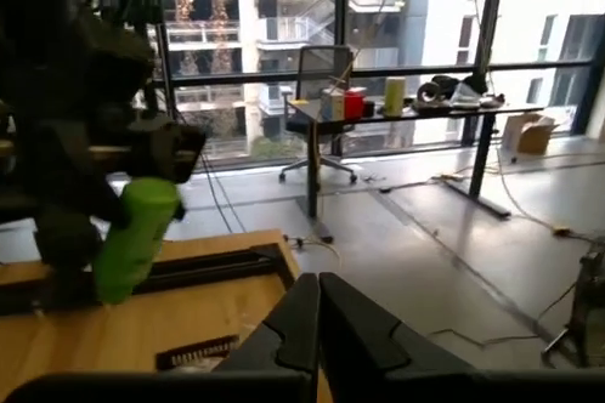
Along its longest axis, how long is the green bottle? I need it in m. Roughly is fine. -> 0.10m.
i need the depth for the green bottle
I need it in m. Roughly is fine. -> 0.25m.
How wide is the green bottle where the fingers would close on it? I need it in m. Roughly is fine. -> 0.04m.
